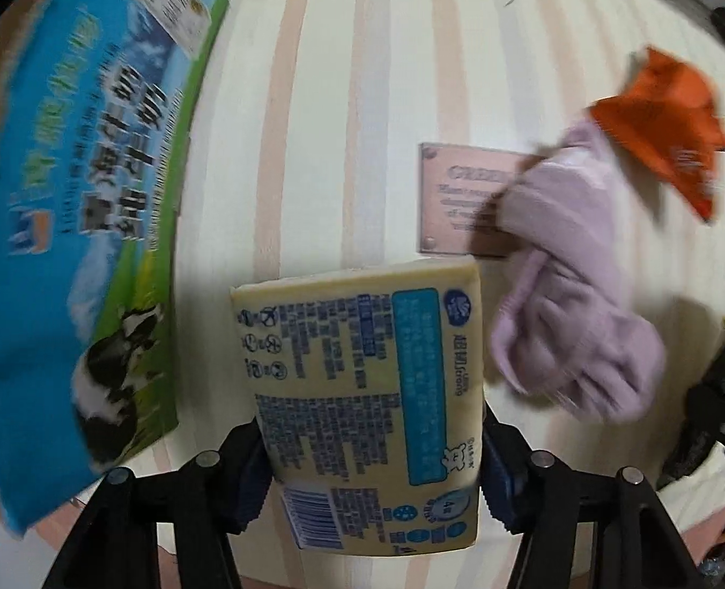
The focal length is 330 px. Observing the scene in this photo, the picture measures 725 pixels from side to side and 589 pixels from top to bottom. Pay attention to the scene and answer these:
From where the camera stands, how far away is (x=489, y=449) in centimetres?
7.4

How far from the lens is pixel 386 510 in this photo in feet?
0.25

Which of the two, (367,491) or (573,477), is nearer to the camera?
(573,477)

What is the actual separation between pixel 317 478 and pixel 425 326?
0.167ft

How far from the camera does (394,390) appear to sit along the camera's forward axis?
0.231 feet

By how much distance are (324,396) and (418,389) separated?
0.02 m

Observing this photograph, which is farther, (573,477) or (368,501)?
(368,501)

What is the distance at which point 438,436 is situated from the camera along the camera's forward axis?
7.1 cm

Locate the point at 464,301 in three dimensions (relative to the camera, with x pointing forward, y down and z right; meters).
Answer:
(0.068, 0.001, 0.022)

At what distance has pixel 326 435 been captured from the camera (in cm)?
7.4

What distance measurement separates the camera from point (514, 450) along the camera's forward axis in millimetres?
71

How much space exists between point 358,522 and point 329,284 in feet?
0.23

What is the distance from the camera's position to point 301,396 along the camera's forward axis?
74 millimetres

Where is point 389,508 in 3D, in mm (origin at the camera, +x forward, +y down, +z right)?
(76, 60, 7)

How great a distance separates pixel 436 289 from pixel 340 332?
23 mm

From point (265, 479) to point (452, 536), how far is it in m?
0.06

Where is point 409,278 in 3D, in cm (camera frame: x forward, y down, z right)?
(6.8, -0.3, 1.0)

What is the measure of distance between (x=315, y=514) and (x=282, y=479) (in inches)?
0.62

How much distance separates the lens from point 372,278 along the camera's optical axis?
0.07 m

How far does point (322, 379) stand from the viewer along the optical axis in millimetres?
72
